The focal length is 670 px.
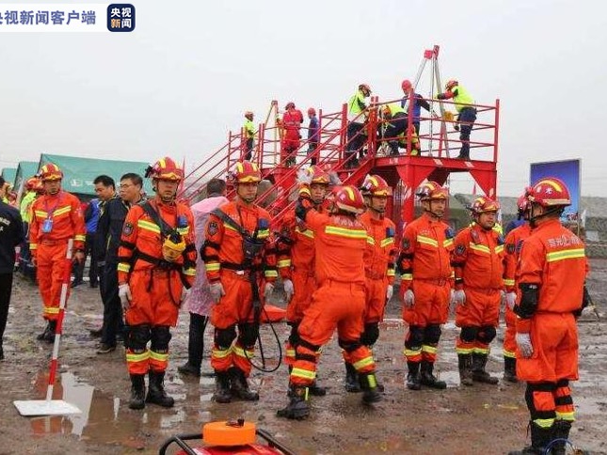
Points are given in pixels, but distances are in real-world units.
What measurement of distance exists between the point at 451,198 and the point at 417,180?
14030mm

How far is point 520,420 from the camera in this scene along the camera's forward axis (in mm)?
6248

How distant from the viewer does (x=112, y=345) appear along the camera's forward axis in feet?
27.5

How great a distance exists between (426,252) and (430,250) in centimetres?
5

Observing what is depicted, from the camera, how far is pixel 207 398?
6.53 m

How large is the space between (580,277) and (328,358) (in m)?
4.28

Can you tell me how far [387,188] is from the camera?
23.7 ft

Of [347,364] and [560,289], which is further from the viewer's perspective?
[347,364]

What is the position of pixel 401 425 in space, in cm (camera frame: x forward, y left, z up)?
(593, -87, -176)

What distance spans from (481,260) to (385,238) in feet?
3.84

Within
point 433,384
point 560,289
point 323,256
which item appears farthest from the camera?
point 433,384

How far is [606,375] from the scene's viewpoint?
27.2 ft

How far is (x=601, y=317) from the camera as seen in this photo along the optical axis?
13448 millimetres

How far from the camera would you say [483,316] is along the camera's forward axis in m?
7.55

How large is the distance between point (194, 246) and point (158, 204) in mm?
516

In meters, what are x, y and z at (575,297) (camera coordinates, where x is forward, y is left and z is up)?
(5.05, -2.07, -0.53)

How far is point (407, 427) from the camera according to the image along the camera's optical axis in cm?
588

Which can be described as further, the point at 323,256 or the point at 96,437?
the point at 323,256

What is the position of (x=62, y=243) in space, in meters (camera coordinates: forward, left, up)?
(8.50, 3.02, -0.19)

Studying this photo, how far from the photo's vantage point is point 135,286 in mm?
6030

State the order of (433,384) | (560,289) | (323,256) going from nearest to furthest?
(560,289) → (323,256) → (433,384)

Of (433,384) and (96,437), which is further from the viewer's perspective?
(433,384)

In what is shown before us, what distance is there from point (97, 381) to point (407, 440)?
3.36 m
